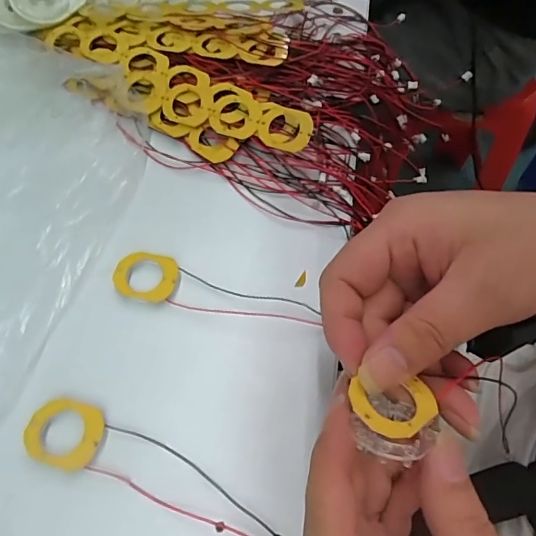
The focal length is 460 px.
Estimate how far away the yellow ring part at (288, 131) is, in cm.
33.6
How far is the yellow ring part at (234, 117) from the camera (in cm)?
34.5
